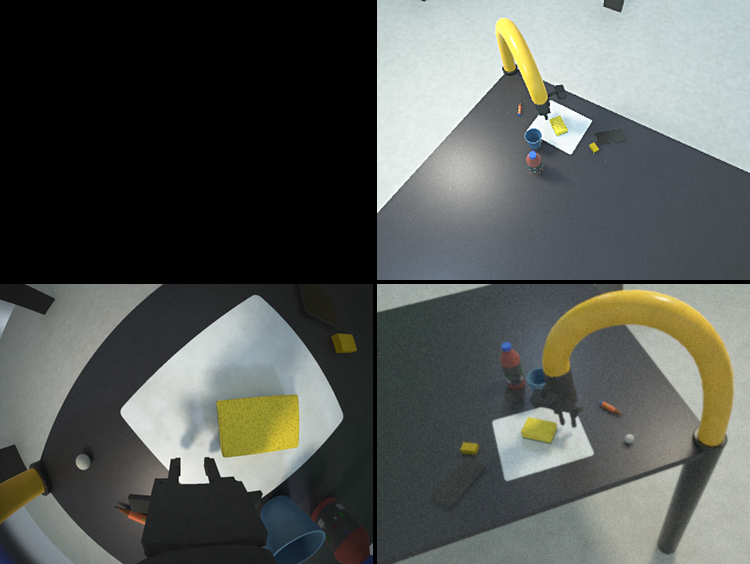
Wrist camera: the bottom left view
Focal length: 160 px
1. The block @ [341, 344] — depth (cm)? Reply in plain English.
The camera is separated from the block @ [341, 344] by 12.5 cm.
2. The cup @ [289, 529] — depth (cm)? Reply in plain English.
The camera is separated from the cup @ [289, 529] by 11.9 cm.
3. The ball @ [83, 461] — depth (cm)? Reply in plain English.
The camera is separated from the ball @ [83, 461] by 20.3 cm.
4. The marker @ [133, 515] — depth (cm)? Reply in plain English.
The camera is separated from the marker @ [133, 515] by 21.4 cm.
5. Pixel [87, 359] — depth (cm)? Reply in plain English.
The camera is separated from pixel [87, 359] by 105.1 cm.
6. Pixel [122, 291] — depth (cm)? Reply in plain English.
The camera is separated from pixel [122, 291] by 91.7 cm.
